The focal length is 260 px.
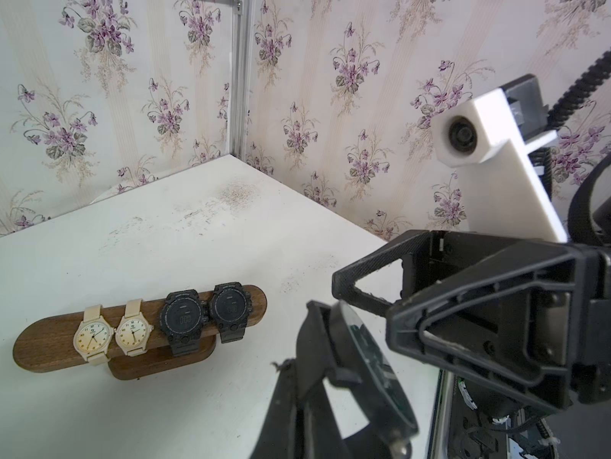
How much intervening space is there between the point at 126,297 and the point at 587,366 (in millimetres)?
491

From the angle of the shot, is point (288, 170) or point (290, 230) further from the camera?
point (288, 170)

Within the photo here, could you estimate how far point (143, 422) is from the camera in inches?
11.59

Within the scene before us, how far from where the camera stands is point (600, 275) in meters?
0.11

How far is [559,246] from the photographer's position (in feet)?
0.36

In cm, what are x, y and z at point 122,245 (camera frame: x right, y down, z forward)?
(-33.6, 2.7, 46.5)

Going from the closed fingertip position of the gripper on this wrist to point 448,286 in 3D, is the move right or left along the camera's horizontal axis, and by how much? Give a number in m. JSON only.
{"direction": "right", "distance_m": 0.062}

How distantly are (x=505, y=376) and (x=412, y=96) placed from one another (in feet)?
1.90

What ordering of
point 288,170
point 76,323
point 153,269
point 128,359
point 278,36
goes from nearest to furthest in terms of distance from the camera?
point 76,323, point 128,359, point 153,269, point 278,36, point 288,170

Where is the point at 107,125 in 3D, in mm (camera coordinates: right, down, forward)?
(-413, -203, 523)

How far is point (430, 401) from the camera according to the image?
0.39m

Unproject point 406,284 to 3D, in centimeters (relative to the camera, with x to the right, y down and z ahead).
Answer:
(7.0, 3.6, 18.2)

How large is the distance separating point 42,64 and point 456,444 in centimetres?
81.5

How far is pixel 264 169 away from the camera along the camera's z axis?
861 mm

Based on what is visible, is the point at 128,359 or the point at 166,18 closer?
the point at 128,359

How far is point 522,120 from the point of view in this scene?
13.0 centimetres

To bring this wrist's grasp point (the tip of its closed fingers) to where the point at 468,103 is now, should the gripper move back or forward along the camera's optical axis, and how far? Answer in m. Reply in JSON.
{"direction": "forward", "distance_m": 0.041}

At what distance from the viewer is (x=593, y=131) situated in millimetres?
456

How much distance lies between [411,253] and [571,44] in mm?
526

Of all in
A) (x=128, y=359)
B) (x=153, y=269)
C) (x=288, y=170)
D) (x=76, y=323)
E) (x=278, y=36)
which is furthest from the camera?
(x=288, y=170)

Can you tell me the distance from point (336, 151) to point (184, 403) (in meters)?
0.60

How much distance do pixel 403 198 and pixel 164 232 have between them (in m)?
0.56

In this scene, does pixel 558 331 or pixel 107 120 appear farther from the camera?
pixel 107 120

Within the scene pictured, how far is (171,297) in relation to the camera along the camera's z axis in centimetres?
30.0

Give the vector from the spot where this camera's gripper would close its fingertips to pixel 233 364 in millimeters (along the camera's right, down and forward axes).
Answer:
(-100, 128, 265)

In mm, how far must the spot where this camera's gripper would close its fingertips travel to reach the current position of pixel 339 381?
39

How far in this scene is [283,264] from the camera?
1.701 ft
